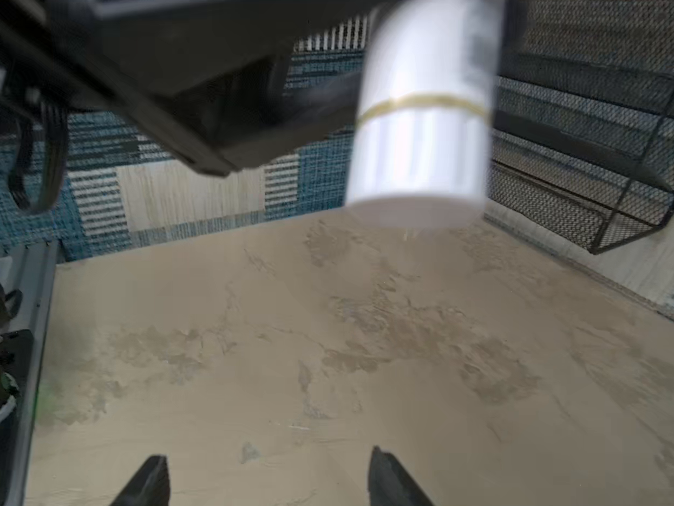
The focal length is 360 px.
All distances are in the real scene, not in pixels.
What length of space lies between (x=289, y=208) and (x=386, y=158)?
681 mm

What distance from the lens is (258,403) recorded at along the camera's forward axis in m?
0.340

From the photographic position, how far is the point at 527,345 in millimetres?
453

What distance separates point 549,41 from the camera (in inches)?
24.33

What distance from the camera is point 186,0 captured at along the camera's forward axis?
0.204 feet

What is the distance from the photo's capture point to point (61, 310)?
1.330ft

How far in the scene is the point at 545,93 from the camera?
636 mm

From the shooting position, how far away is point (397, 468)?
87 mm

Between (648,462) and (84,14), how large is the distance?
1.531 feet

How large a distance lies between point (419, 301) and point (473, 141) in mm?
445

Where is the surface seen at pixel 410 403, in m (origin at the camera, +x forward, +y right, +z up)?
(0.366, 0.068, -0.136)

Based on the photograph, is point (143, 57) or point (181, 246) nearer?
point (143, 57)

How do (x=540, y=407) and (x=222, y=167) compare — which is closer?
(x=222, y=167)

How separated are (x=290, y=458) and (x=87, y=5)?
317 millimetres

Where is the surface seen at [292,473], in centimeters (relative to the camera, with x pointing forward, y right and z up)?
(29.2, -3.8, -17.0)

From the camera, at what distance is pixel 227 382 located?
355 mm

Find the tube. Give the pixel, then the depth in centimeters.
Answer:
(420, 118), 6.7 centimeters
